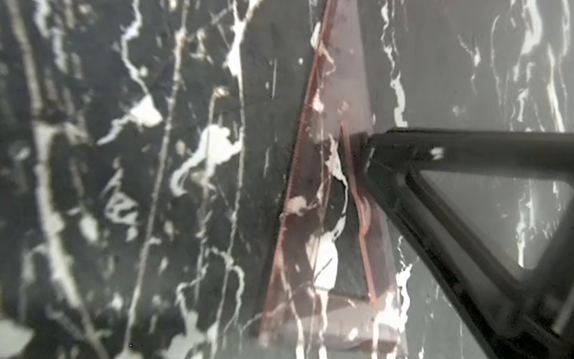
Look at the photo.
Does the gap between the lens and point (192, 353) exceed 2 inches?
Yes.

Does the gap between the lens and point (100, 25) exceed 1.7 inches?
Yes.

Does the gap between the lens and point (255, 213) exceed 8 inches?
No.

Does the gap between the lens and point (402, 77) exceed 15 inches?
No.

